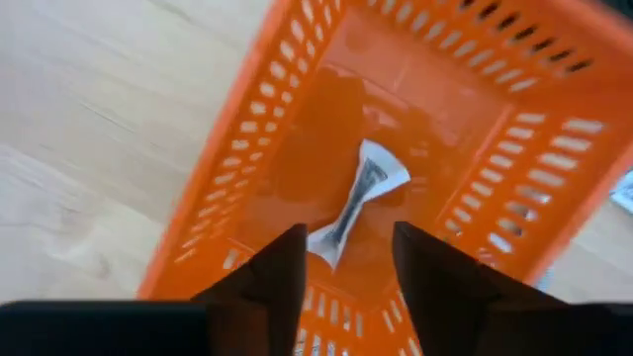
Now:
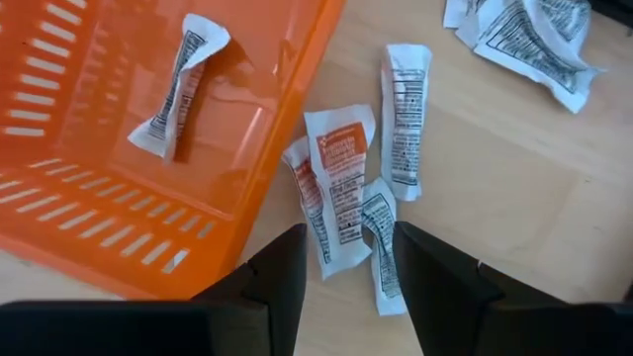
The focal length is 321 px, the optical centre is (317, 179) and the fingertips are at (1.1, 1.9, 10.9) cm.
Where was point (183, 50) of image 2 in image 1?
[362, 180]
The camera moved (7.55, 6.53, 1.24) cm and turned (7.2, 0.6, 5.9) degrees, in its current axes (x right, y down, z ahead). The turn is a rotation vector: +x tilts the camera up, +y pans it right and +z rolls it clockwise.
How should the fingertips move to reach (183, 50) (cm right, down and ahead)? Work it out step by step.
Match in image 1: (362, 180)
Lens distortion: small
Without the rotation = (362, 180) rotated by (-7.2, -0.6, -5.9) degrees = (361, 216)
Parallax in x = 361 - 183 = 178 px
Pixels from centre = 361 - 317 = 44 px
Depth = (focal length * move right - pixels from centre * move ahead) / parallax = (321 * 7.55 - 44 * 1.24) / 178 = (2423.55 - 54.56) / 178 = 2368.99 / 178 = 13.3 cm
Right of the camera = (x - centre x) * depth / focal length = (183 - 317) * 13.3 / 321 = -5.6 cm
Down from the camera = (y - centre y) * depth / focal length = (50 - 179) * 13.3 / 321 = -5.3 cm
From the fingertips = (right, down, depth) - fingertips = (-5.6, -5.3, 13.3) - (1.1, 1.9, 10.9) = (-6.7, -7.2, 2.4) cm
Would closing now pinch that exact spot? no
